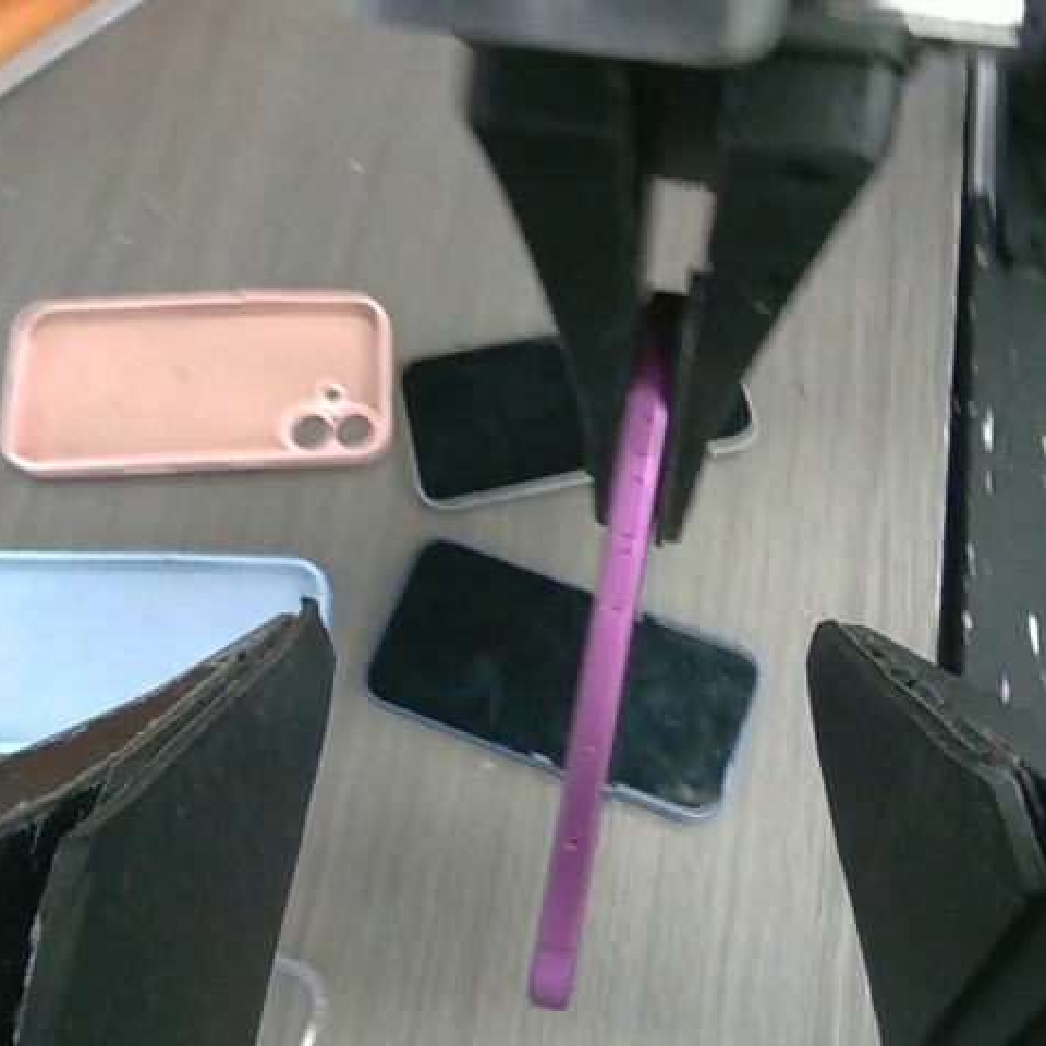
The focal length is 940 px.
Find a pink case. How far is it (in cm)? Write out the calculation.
Location: (181, 382)
Opposite edges: (5, 390), (391, 374)
Apparent size = √((391 - 5)² + (390 - 374)²) = 386 px
Real size ≈ 15.6 cm
Depth = focal length · real size / apparent size = 940 · 15.6 / 386 = 38.0 cm
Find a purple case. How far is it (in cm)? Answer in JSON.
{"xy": [643, 423], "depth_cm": 18.4}
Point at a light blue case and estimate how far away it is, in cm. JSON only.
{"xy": [53, 633], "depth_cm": 35.8}
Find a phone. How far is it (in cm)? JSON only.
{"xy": [489, 397], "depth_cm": 40.2}
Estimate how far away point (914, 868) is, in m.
0.106
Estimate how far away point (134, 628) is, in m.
0.361
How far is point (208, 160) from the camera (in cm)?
43.2
